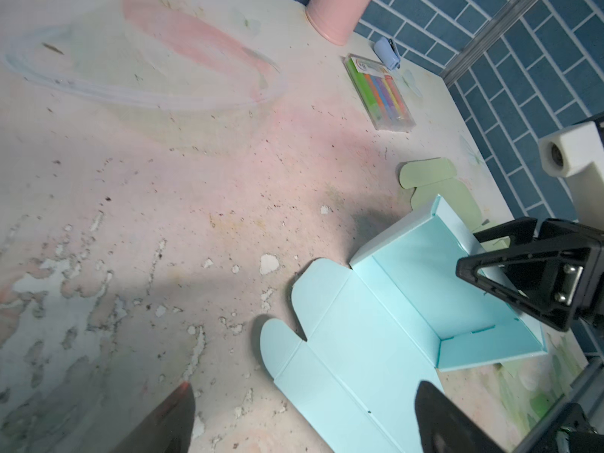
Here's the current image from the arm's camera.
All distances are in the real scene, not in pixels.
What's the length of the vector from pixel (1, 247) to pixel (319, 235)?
9.6in.

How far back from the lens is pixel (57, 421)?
5.3in.

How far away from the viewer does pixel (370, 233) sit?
12.9in.

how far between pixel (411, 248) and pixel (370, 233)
3.0in.

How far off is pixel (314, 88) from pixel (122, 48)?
9.6in.

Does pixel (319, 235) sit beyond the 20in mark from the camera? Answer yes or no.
No.

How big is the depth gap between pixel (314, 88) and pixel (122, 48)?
5.4in.

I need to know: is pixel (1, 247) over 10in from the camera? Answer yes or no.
No.

